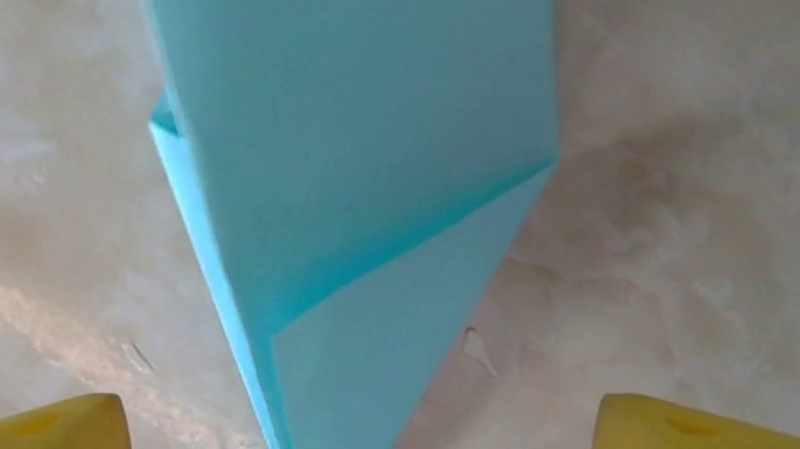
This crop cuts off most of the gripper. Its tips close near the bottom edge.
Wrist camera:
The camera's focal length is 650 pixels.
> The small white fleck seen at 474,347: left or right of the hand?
right
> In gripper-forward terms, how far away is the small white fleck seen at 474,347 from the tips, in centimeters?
About 7.6 cm, forward only.
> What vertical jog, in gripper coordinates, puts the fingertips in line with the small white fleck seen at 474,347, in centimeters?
Shift 4.9 cm down.
